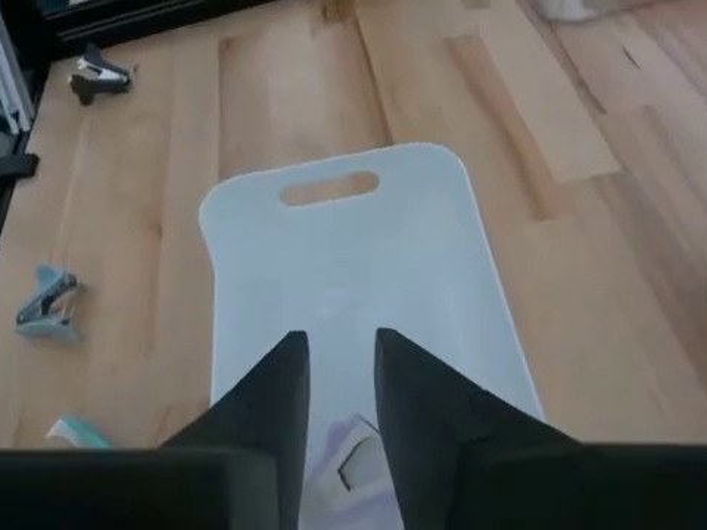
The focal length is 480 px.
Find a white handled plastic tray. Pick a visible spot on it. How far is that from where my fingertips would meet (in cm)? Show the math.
Where the fingertips would meet: at (343, 350), depth ≈ 10.9 cm
White handled plastic tray: at (349, 265), depth ≈ 30.4 cm
Ahead = object depth - fingertip depth = 30.4 - 10.9 = 19.5 cm
Right of the fingertips ≈ 2.3 cm
Down from the fingertips ≈ -2.0 cm
Distance = √(ahead² + right² + down²) = √(19.5² + 2.3² + (-2.0)²) = 19.7 cm
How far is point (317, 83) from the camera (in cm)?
41.2
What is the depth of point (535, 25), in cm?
39.2
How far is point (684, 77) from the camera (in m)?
0.33
